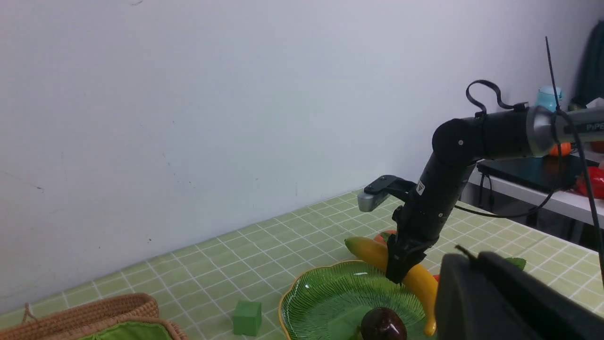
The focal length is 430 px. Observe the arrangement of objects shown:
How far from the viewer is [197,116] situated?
714 mm

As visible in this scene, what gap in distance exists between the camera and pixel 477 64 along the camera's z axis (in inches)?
44.68

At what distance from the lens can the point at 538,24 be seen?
1.259m

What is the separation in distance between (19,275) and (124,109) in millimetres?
292

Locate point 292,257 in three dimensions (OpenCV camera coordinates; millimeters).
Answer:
(-23, 148, 771)

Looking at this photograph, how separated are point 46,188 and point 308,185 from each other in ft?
1.588

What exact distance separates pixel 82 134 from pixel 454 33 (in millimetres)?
849

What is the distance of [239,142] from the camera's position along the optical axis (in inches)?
30.78

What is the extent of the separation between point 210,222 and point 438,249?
1.410 feet

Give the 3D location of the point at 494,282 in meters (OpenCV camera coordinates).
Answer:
(0.044, 0.025, 0.099)

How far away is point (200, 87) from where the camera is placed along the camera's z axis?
0.698 m

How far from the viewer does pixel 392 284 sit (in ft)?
2.184

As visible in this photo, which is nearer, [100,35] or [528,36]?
[100,35]

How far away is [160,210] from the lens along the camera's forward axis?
0.737 m

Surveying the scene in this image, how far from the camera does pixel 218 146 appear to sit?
2.488 feet

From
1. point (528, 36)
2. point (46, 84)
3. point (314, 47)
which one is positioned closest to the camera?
point (46, 84)

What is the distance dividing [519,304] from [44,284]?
29.18 inches

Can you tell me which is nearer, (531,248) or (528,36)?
(531,248)

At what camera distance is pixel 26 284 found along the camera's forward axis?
64.8 centimetres

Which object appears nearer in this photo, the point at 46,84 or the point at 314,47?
the point at 46,84

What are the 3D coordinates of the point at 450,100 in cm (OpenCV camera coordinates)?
(37.8, -19.6, 111.7)

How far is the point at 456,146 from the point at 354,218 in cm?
41.3

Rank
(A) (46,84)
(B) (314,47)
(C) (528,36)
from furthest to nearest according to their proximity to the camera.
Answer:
(C) (528,36)
(B) (314,47)
(A) (46,84)
